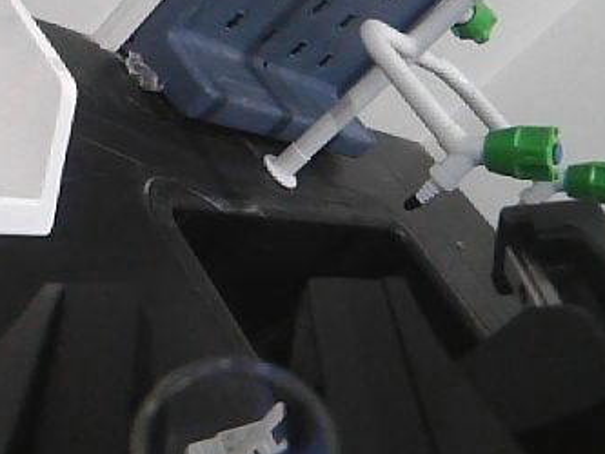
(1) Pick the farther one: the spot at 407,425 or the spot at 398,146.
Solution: spot at 398,146
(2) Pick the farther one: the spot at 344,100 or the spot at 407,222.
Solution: spot at 407,222
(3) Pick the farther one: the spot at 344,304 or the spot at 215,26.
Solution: spot at 215,26
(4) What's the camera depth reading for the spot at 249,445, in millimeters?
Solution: 114
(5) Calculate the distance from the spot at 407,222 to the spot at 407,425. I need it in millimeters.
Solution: 1043
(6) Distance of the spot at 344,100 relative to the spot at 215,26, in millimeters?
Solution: 154
